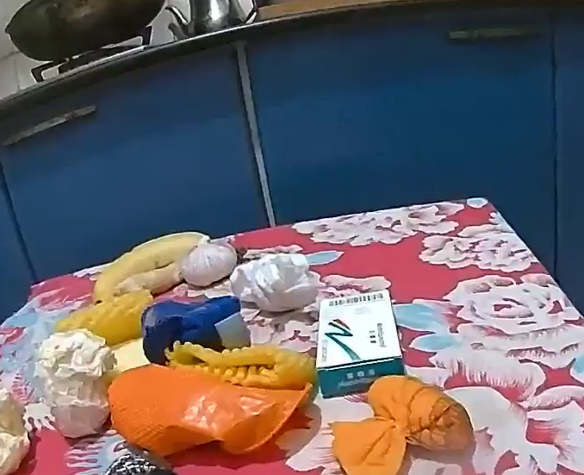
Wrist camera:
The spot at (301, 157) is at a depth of 74.8 centimetres.
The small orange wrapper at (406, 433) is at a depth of 23.0 centimetres.
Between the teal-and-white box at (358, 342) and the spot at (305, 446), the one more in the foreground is the spot at (305, 446).
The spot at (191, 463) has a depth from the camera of 26.5 centimetres.
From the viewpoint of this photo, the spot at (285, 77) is 71.2 centimetres away.
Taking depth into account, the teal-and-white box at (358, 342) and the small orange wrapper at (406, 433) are 8.2 centimetres apart.
